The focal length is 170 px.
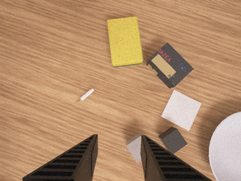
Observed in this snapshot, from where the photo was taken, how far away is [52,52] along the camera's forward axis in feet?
1.254

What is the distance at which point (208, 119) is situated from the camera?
1.181 ft

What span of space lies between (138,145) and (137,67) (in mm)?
166

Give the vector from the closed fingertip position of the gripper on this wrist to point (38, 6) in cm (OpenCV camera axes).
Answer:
(-19.5, -23.9, 27.1)

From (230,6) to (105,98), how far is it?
0.362 m

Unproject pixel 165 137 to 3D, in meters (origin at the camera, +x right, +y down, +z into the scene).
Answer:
(0.088, 0.090, 0.322)

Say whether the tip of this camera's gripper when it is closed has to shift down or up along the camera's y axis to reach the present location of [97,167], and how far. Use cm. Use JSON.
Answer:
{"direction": "down", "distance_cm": 12.1}

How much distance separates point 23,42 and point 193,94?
404mm

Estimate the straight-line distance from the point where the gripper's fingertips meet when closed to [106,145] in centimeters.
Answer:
24.3

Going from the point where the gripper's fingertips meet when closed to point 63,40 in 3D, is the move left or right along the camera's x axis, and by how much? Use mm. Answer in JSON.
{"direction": "left", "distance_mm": 130}

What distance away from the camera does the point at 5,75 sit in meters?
0.377

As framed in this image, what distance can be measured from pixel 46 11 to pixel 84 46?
0.128 metres

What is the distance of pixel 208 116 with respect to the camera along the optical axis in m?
0.361

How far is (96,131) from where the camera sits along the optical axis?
359 millimetres

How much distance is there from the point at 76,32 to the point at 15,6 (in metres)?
0.162

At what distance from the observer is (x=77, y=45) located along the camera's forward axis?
15.11 inches

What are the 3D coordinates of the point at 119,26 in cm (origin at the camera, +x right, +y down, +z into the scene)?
(-0.3, -13.9, 36.3)

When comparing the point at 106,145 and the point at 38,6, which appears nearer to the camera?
the point at 106,145

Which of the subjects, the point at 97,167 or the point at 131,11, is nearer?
the point at 97,167

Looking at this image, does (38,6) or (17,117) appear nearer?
(17,117)

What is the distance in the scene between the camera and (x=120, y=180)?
1.135 feet

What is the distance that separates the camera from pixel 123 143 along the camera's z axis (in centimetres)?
35.5

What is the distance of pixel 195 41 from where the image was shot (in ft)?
1.254

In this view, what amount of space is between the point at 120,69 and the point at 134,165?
0.683ft

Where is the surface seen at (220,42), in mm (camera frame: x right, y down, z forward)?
(229, -110, 381)
